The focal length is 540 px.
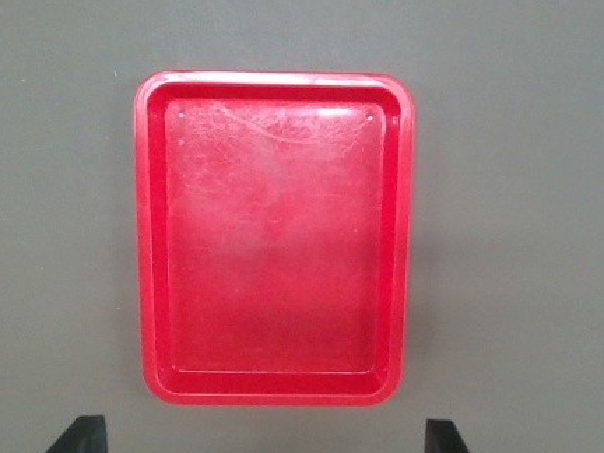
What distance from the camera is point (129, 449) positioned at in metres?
0.59

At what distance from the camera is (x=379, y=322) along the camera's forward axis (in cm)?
56.5

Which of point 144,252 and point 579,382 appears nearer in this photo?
point 144,252

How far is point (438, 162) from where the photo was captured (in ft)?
1.79

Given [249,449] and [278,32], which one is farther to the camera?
[249,449]

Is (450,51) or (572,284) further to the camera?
(572,284)

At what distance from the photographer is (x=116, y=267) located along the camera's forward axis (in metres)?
0.56

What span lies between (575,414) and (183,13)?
591mm

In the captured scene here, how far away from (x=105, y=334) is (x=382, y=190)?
328 millimetres

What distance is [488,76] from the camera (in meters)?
0.54

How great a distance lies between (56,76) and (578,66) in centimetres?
51.5

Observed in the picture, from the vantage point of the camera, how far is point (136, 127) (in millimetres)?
511

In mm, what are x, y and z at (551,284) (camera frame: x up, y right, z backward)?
(-61, 264, -567)

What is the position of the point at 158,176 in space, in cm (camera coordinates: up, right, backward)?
(4.9, -14.1, -53.3)

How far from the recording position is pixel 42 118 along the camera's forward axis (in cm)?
53.9

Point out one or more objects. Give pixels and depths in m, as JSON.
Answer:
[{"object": "red tray", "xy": [277, 239], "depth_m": 0.557}]

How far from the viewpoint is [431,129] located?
542mm

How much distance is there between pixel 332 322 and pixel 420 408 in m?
0.14
